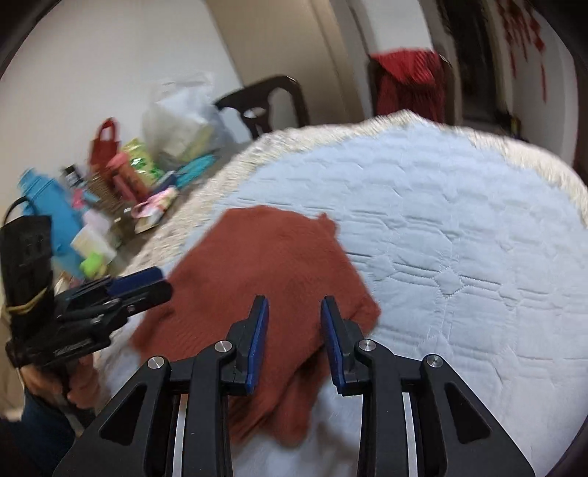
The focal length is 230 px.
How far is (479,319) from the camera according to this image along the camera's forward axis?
120 mm

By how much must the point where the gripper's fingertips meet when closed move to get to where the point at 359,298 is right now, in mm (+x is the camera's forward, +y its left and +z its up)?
(18, -45, 2)

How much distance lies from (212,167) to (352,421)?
25.53 inches

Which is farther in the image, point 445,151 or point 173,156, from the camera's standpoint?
point 173,156

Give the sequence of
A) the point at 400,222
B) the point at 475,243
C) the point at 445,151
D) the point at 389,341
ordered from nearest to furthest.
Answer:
1. the point at 389,341
2. the point at 475,243
3. the point at 400,222
4. the point at 445,151

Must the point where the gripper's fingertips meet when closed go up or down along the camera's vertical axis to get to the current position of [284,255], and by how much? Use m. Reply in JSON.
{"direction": "up", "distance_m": 0.030}

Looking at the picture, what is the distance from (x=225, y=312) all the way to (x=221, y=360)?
0.089 m

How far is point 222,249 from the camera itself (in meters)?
0.211

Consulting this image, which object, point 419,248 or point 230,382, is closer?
point 230,382

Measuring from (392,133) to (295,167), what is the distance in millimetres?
199

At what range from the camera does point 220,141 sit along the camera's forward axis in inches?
28.94

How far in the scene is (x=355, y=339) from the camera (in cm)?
8.4

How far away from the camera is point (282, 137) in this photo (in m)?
0.553

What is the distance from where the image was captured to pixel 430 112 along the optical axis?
0.643 m

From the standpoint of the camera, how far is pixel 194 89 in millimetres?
628

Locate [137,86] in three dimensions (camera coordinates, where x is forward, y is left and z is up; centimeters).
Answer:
(58.5, 63.0, 66.2)

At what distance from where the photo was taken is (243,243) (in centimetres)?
21.0

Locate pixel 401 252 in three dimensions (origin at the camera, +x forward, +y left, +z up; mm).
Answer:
(187, -98, -4)

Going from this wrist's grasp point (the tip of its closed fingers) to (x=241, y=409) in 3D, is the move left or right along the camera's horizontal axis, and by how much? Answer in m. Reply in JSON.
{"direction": "left", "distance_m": 0.031}

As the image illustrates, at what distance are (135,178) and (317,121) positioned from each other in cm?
85.0

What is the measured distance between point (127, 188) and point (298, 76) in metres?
0.878

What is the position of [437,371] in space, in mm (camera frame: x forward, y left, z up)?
(58, -51, -43)

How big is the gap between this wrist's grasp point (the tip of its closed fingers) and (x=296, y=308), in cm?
1.2

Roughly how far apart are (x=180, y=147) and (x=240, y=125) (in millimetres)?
274

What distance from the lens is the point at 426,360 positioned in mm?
65

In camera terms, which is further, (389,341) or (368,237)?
(368,237)

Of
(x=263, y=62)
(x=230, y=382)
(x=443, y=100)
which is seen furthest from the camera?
(x=263, y=62)
